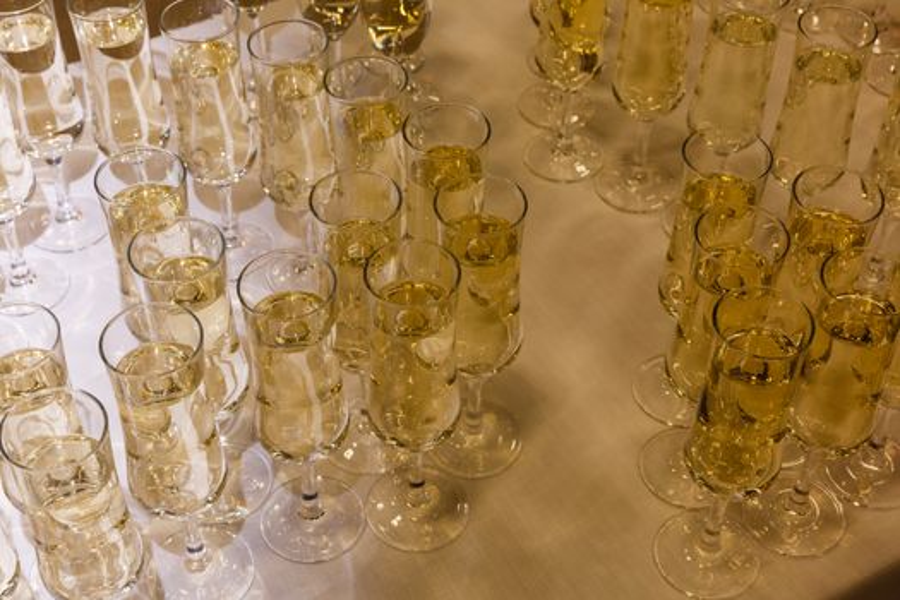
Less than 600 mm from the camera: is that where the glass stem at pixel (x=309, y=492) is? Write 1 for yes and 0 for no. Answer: 0
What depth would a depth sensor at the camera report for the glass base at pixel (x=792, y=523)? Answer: 1133 mm.
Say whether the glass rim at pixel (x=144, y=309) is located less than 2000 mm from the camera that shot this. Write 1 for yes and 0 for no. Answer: 1
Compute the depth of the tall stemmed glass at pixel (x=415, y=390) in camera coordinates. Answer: 1050 mm.
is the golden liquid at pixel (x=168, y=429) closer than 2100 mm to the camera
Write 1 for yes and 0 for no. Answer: 1
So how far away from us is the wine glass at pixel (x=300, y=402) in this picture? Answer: 1039 mm.
